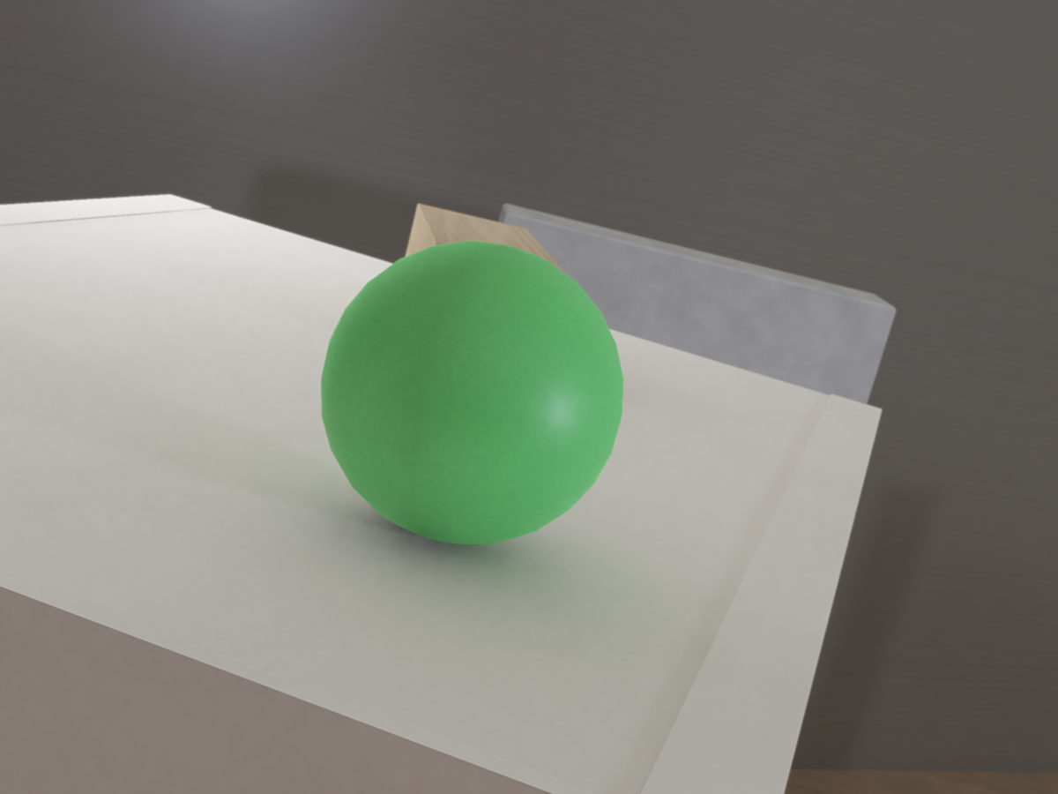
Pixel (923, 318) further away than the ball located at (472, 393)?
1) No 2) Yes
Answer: 2
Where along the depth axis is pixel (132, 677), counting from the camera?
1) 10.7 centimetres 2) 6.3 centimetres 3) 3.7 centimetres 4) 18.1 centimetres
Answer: 4
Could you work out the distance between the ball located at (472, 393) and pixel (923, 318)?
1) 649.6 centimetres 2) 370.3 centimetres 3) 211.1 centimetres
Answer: 2
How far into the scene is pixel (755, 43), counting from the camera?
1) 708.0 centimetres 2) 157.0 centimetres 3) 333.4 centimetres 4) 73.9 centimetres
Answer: 3
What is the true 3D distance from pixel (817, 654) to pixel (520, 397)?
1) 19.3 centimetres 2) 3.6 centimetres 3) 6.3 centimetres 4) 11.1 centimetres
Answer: 3
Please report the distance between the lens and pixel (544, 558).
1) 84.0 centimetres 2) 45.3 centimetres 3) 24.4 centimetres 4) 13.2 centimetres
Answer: 3
